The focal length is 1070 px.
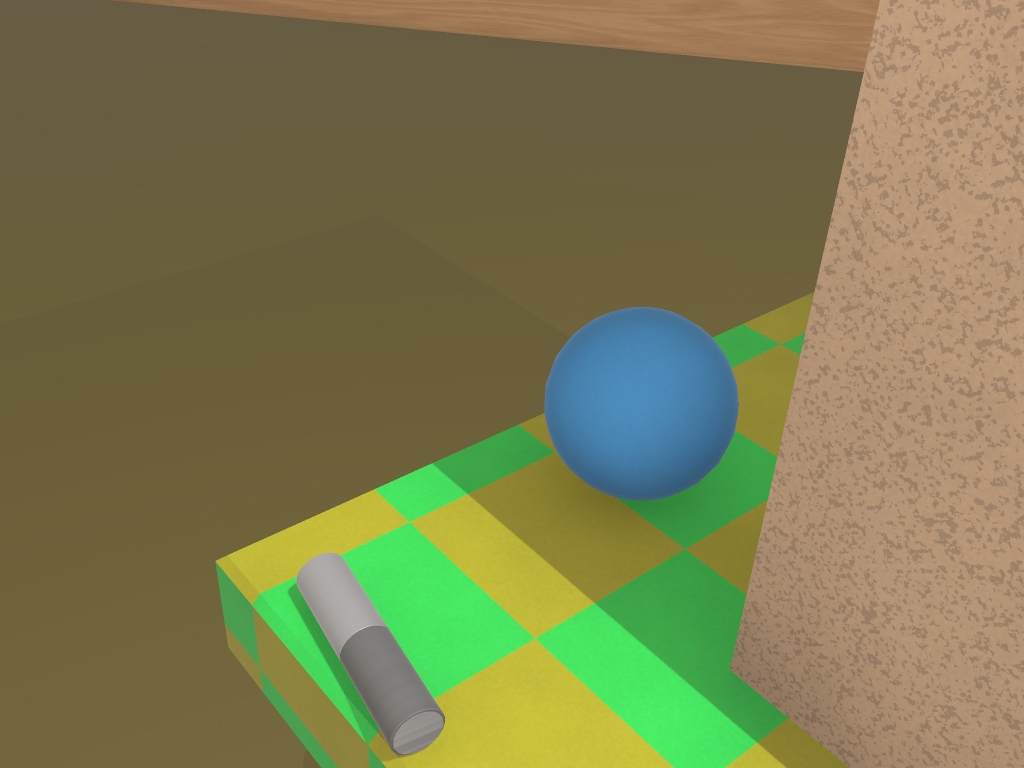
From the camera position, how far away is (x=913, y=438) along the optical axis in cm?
15.3

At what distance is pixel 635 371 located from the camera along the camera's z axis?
219mm

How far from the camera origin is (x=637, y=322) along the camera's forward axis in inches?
8.93

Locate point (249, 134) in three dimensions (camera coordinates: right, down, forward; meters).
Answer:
(-0.706, -0.671, 2.891)

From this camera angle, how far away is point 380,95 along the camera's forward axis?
10.477ft

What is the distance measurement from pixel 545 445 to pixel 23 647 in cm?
132.9

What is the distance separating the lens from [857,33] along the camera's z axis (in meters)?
3.52

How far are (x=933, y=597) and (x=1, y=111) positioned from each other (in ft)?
10.67

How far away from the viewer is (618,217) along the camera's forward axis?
2.55 m

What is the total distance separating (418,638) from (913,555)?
94 millimetres

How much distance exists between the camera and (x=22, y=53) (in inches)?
133.15

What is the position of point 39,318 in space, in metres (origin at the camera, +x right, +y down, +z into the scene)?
(-0.904, -0.125, 2.057)

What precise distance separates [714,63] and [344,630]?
364.8cm

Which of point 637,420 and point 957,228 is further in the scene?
point 637,420

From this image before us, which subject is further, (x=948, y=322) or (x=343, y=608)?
(x=343, y=608)

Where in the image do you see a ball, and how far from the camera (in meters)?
(641, 403), 0.218 meters

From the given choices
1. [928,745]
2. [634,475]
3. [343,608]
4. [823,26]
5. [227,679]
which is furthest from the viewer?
[823,26]

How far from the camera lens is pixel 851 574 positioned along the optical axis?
17.1 cm
